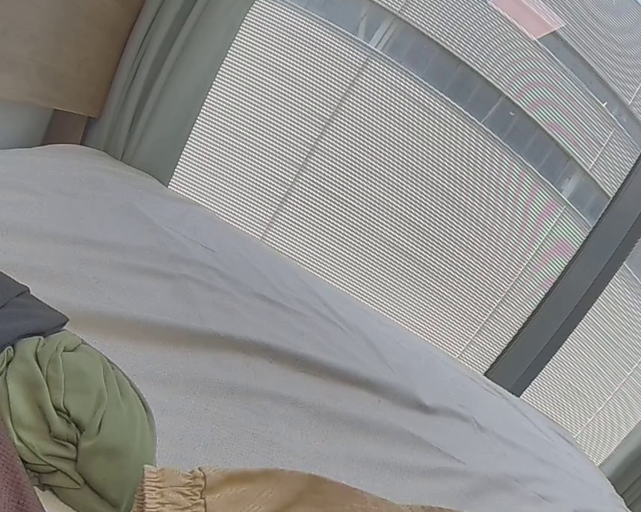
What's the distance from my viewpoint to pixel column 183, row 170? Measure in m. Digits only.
1.172
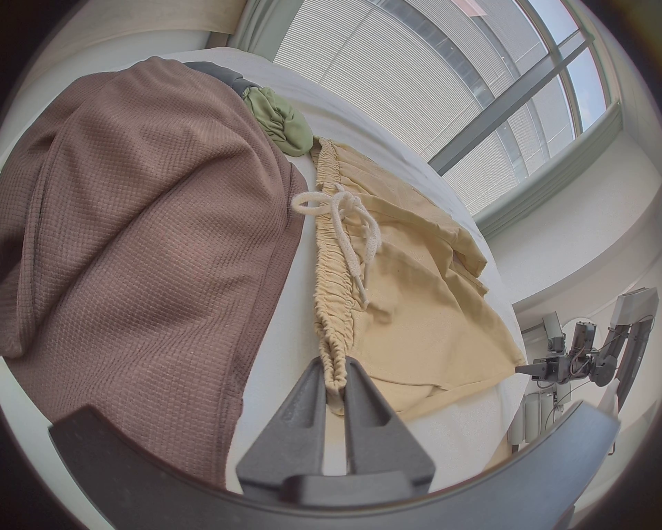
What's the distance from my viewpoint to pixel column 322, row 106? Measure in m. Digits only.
0.410
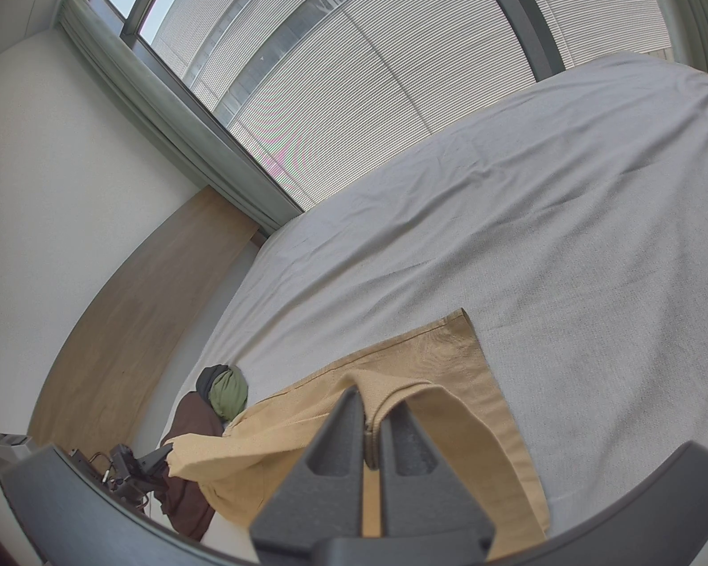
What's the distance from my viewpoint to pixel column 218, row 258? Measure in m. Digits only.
1.072
